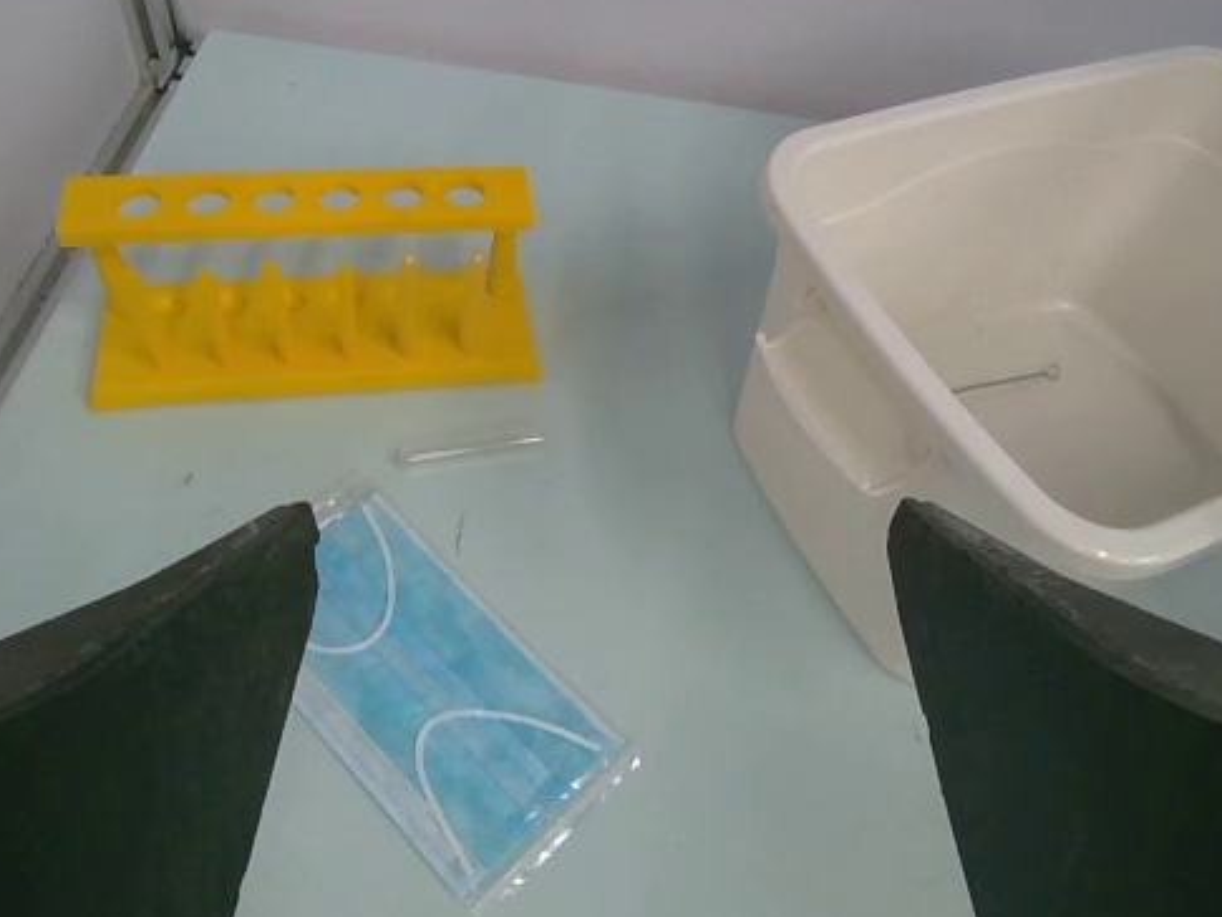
If this photo were printed mirror-reversed across a two-page spread, which page would the yellow holed tube rack seen at x=270, y=333 be on, left or right?
=> right
If the camera swivels sideways, in which direction, left or right, is the yellow holed tube rack seen at x=270, y=333 lost before it is ever centred?
=> right
